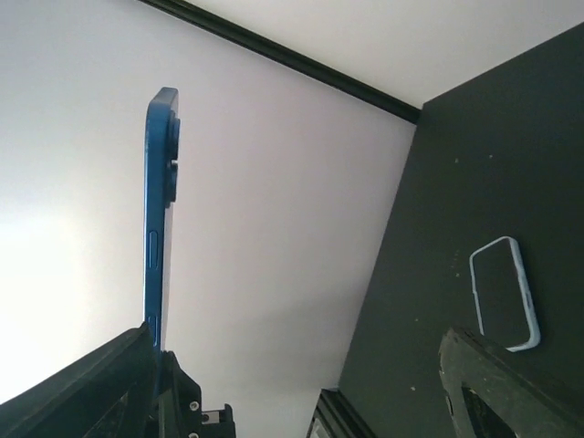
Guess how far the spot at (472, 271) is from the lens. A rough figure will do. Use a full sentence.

The spot at (472, 271) appears at a camera distance of 53 cm.

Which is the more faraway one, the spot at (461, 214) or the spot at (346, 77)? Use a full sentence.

Comparing the spot at (461, 214) with the spot at (346, 77), the object at greater depth is the spot at (346, 77).

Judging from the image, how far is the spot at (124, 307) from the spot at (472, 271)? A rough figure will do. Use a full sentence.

From the spot at (124, 307) to the spot at (472, 271) it is 68 cm.

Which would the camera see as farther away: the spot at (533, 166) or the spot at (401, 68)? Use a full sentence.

For the spot at (533, 166) versus the spot at (401, 68), the deeper object is the spot at (401, 68).

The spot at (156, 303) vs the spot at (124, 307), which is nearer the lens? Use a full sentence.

Comparing the spot at (156, 303) with the spot at (124, 307), the nearer to the camera is the spot at (156, 303).

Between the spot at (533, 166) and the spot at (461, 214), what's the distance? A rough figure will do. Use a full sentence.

The straight-line distance between the spot at (533, 166) and the spot at (461, 214) is 14 cm.

